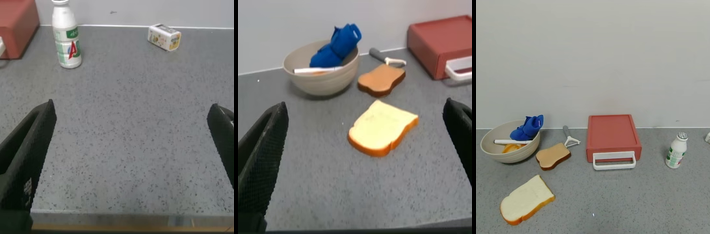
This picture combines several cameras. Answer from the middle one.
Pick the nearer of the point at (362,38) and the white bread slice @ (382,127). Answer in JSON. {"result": "white bread slice @ (382,127)"}
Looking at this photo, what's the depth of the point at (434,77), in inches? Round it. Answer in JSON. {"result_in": 22}
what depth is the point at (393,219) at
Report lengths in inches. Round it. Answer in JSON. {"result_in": 13}
